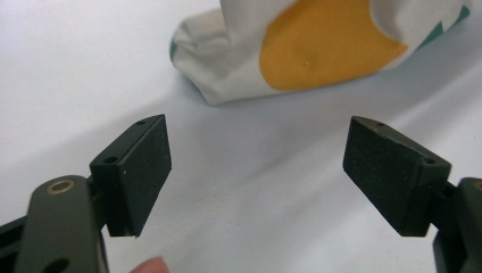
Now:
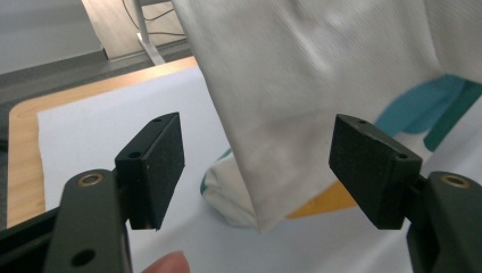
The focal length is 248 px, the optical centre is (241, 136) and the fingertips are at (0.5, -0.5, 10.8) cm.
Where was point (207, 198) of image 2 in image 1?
[179, 65]
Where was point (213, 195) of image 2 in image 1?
[185, 60]
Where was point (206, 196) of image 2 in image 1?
[177, 62]
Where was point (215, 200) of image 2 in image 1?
[188, 68]
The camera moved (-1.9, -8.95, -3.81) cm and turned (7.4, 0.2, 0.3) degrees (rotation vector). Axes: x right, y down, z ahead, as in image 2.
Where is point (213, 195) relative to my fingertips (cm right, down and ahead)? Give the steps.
In image 1: (185, 60)
Lens distortion: small
Without the rotation = (185, 60) rotated by (-7.4, -0.2, -0.3) degrees = (185, 94)
Parallax in y = 94 − 195 = -101 px
Pixels from centre = 94 − 136 = -42 px
Depth = (focal length × move down − pixels from centre × move ahead) / parallax = (248 × (-8.95) − (-42) × (-3.81)) / (-101) = (-2219.6 − 160.02) / (-101) = -2379.62 / (-101) = 23.6 cm
Right of the camera = (x − centre x) × depth / focal length = (213 − 241) × 23.6 / 248 = -2.7 cm
Down from the camera = (y − centre y) × depth / focal length = (195 − 136) × 23.6 / 248 = 5.6 cm
From the fingertips = (right, down, depth) − fingertips = (-2.7, 5.6, 23.6) − (0.5, -0.5, 10.8) = (-3.2, 6.1, 12.8) cm
Would the fingertips close on that exact spot? no
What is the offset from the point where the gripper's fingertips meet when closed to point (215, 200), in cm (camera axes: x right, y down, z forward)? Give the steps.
In image 1: (188, 68)
Lens distortion: small
Without the rotation = (188, 68) rotated by (-7.4, -0.2, -0.3) degrees = (188, 102)
Parallax in y = 102 − 200 = -98 px
Pixels from centre = 102 − 136 = -34 px
Depth = (focal length × move down − pixels from centre × move ahead) / parallax = (248 × (-8.95) − (-34) × (-3.81)) / (-98) = (-2219.6 − 129.54) / (-98) = -2349.14 / (-98) = 24.0 cm
Right of the camera = (x − centre x) × depth / focal length = (215 − 241) × 24.0 / 248 = -2.5 cm
Down from the camera = (y − centre y) × depth / focal length = (200 − 136) × 24.0 / 248 = 6.2 cm
From the fingertips = (right, down, depth) − fingertips = (-2.5, 6.2, 24.0) − (0.5, -0.5, 10.8) = (-3.0, 6.7, 13.2) cm
Would the fingertips close on that exact spot? no
